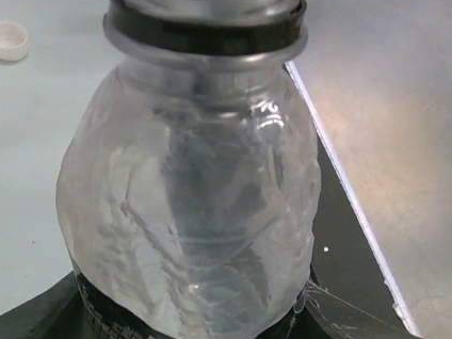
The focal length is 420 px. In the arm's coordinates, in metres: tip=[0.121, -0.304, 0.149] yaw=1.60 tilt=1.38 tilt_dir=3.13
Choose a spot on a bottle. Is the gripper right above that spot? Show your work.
Bottle: pixel (187, 188)
Where the gripper would land: (187, 266)
Gap right in the image ~ -0.013 m
Gap up in the image ~ -0.016 m, ignoring height (the point only appears above the landing spot because of the viewpoint)
Image right, in the arm's axes = (cos(yaw), sin(yaw)) = (cos(1.60), sin(1.60)) = (-0.029, 1.000)
Image up, in the arm's axes = (-sin(yaw), cos(yaw)) = (-1.000, -0.029)
Move = gap right * image right + gap up * image up = -0.013 * (-0.029, 1.000) + (-0.016) * (-1.000, -0.029) = (0.016, -0.013) m
Goal = tip + move = (0.121, -0.304) + (0.016, -0.013) = (0.137, -0.317) m
Length of the move = sqrt(0.016**2 + (-0.013)**2) = 0.021 m
Lined up (within 0.02 m)? 0.021 >= 0.02, so no
